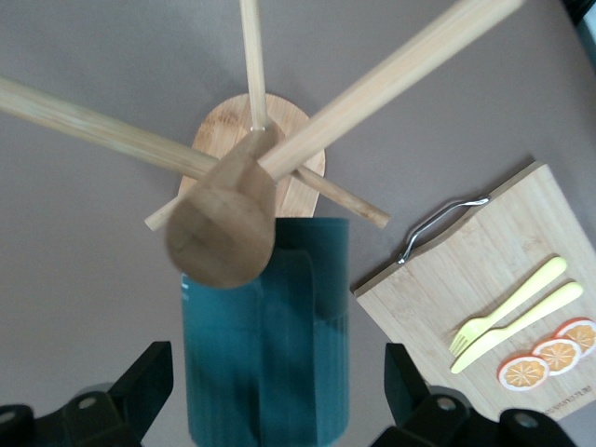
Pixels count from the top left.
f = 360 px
Query: Now determine: pixel (269, 110) or the cup seen at (268, 326), which is farther from the camera?
Result: Pixel (269, 110) is farther.
Query: From this vantage point, how far off is pixel (556, 207)?
Result: Estimated at 376 mm.
Query: does pixel (154, 63) sit closer to the lens than pixel (72, 277) does
Answer yes or no.
Result: Yes.
